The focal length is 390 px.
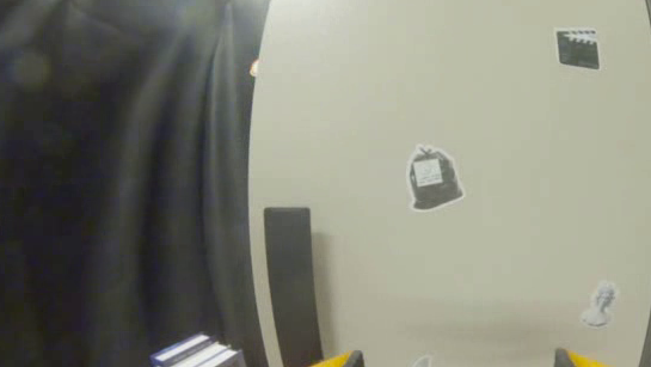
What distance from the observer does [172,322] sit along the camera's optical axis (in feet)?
2.922

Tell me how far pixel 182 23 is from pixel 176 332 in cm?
88.4

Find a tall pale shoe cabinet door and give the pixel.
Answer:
[464,236]

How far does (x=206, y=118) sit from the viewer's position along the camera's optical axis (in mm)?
1065

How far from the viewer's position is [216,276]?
103.2cm

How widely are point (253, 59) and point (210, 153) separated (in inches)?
11.95

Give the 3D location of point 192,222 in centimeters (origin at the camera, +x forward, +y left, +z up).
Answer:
(102.5, 37.0, -11.2)

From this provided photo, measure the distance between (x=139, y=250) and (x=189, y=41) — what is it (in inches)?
23.99

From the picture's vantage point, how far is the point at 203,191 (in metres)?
1.052

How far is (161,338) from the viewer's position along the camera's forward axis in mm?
840

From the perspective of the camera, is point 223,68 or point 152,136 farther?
point 223,68

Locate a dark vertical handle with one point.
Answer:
[293,289]

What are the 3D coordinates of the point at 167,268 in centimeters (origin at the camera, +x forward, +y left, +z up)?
(91.7, 41.6, -22.5)

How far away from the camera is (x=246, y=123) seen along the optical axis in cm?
101.3

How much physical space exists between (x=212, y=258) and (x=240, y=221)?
0.155 m

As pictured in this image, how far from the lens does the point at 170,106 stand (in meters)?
0.946

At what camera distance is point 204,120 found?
1.070m
